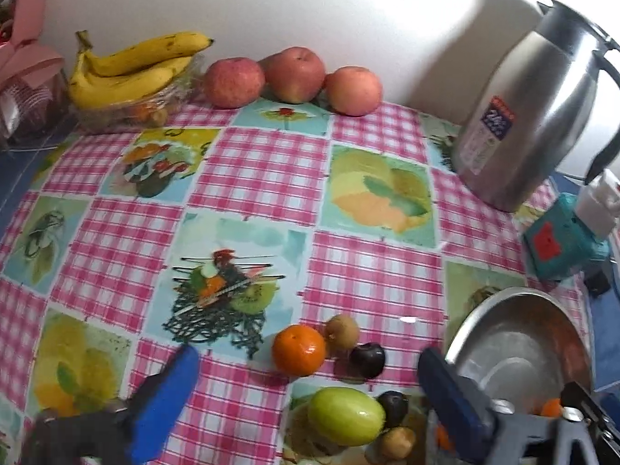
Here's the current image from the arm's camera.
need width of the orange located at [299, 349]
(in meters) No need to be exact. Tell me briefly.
Roughly 0.04 m.

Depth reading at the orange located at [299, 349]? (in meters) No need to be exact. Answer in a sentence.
I'd say 0.18 m.

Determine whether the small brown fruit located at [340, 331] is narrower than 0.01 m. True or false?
False.

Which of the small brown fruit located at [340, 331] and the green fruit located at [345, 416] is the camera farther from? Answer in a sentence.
That's the small brown fruit.

